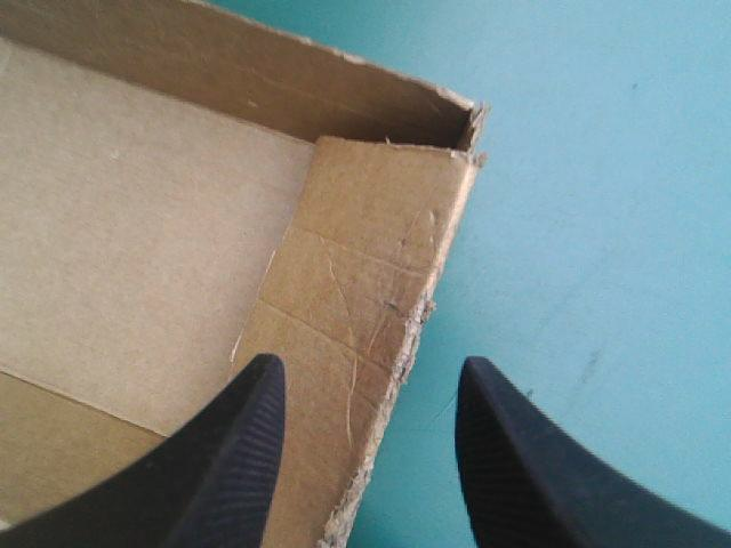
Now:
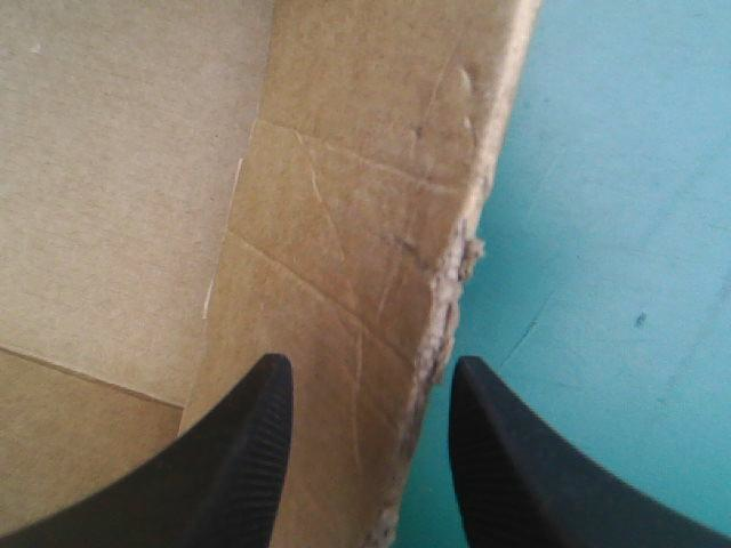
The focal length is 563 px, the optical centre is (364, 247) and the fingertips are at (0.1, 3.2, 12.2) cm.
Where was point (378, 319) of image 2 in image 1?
[369, 349]
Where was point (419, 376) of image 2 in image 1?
[394, 376]
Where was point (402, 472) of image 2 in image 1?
[380, 433]
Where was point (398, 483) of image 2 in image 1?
[376, 442]
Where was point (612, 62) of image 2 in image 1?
[518, 217]
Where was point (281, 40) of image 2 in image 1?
[314, 179]
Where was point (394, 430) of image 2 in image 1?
[376, 410]
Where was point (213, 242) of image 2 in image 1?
[229, 311]
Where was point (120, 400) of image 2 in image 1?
[134, 432]
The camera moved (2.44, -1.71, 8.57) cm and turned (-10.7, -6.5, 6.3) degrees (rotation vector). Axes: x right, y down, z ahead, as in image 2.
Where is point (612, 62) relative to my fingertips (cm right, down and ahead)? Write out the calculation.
In image 1: (518, 217)
Lens distortion: small
Corrected for the turn = (518, 217) rotated by (10.7, 6.5, -6.3) degrees = (585, 84)
Shift in x = 585 - 612 = -27 px
Pixels from centre = 585 - 364 = 221 px
Depth = (focal length * move right - pixels from centre * move ahead) / shift = (563 * 2.44 - 221 * 8.57) / (-27) = (1373.72 - 1893.97) / (-27) = -520.25 / (-27) = 19.3 cm
Right of the camera = (x - centre x) * depth / focal length = (612 - 364) * 19.3 / 563 = 8.5 cm
Down from the camera = (y - centre y) * depth / focal length = (62 - 247) * 19.3 / 563 = -6.3 cm
From the fingertips = (right, down, depth) - fingertips = (8.5, -6.3, 19.3) - (0.1, 3.2, 12.2) = (8.4, -9.5, 7.1) cm
Between the fingers? no
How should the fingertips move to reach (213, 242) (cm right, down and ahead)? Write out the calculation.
In image 1: (229, 311)
Lens distortion: small
Corrected for the turn = (229, 311) rotated by (10.7, 6.5, -6.3) degrees = (298, 216)
Shift in x = 298 - 213 = 85 px
Pixels from centre = 298 - 364 = -66 px
Depth = (focal length * move right - pixels from centre * move ahead) / shift = (563 * 2.44 - (-66) * 8.57) / 85 = (1373.72 - (-565.62)) / 85 = 1939.34 / 85 = 22.8 cm
Right of the camera = (x - centre x) * depth / focal length = (213 - 364) * 22.8 / 563 = -6.1 cm
Down from the camera = (y - centre y) * depth / focal length = (242 - 247) * 22.8 / 563 = -0.2 cm
From the fingertips = (right, down, depth) - fingertips = (-6.1, -0.2, 22.8) - (0.1, 3.2, 12.2) = (-6.2, -3.4, 10.6) cm
Between the fingers? no
